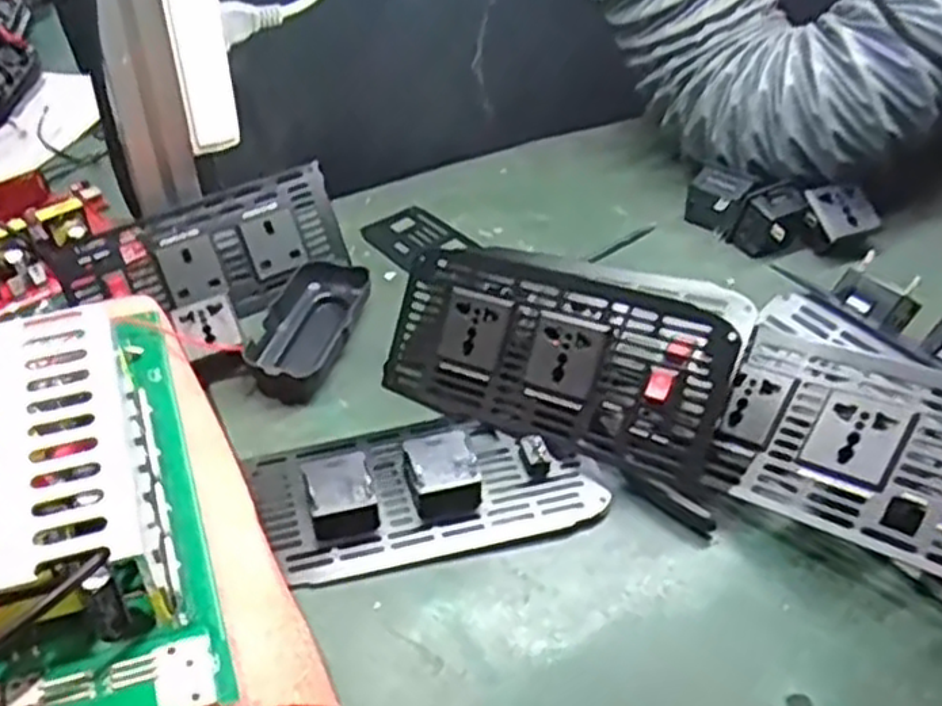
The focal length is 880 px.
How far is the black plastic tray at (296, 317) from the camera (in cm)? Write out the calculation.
Edges: (334, 262), (272, 375)
True span: about 8.3 cm
Span in pixels = sqrt((334 - 272)^2 + (375 - 262)^2) = 129 px
Distance = focal length * true span / span in pixels = 880 * 8.3 / 129 = 56.6 cm
